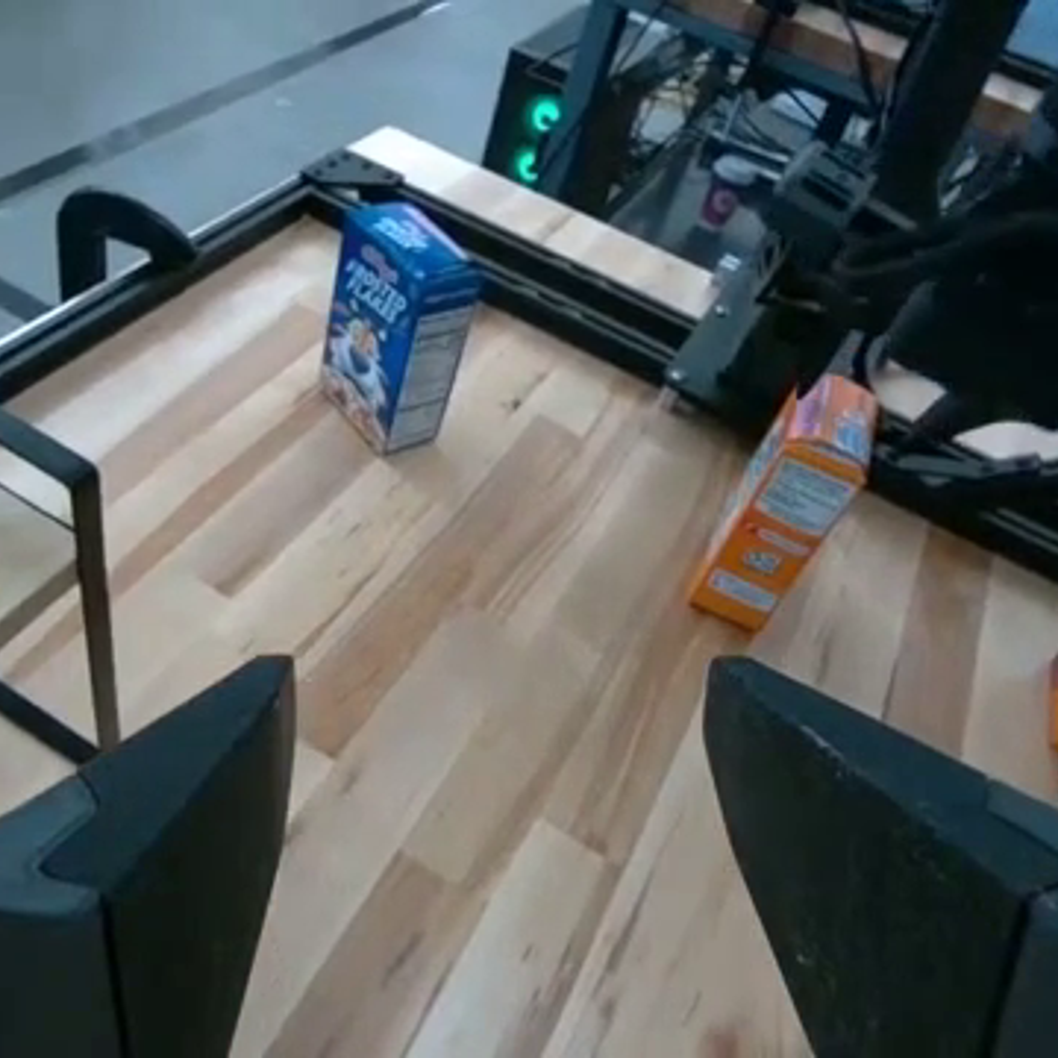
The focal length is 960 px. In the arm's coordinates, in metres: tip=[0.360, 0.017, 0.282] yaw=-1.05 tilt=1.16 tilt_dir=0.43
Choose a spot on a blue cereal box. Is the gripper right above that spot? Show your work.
Blue cereal box: at (404, 304)
Going straight down, the gripper lands: below the picture
Gap right in the picture ≈ 0.011 m
Gap up in the picture ≈ 0.380 m
Picture right, in the arm's axes = (cos(yaw), sin(yaw)) = (cos(-1.05), sin(-1.05)) = (0.498, -0.867)
Picture up, in the arm's axes = (-sin(yaw), cos(yaw)) = (0.867, 0.498)
Move = gap right × picture right + gap up × picture up = 0.011 × (0.498, -0.867) + 0.380 × (0.867, 0.498) = (0.335, 0.180) m
Goal = tip + move = (0.360, 0.017) + (0.335, 0.180) = (0.695, 0.197) m
Length of the move = √(0.335² + 0.180²) = 0.380 m
Lined up (within 0.02 m)? 0.380 ≥ 0.02, so no
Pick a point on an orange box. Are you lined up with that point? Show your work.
Orange box: at (803, 480)
Going straight down, the gripper lands: below the picture
Gap right in the picture ≈ 0.206 m
Gap up in the picture ≈ 0.282 m
Picture right, in the arm's axes = (cos(yaw), sin(yaw)) = (cos(-1.05), sin(-1.05)) = (0.498, -0.867)
Picture up, in the arm's axes = (-sin(yaw), cos(yaw)) = (0.867, 0.498)
Move = gap right × picture right + gap up × picture up = 0.206 × (0.498, -0.867) + 0.282 × (0.867, 0.498) = (0.347, -0.038) m
Goal = tip + move = (0.360, 0.017) + (0.347, -0.038) = (0.707, -0.021) m
Length of the move = √(0.347² + (-0.038)²) = 0.349 m
Lined up (within 0.02 m)? 0.349 ≥ 0.02, so no
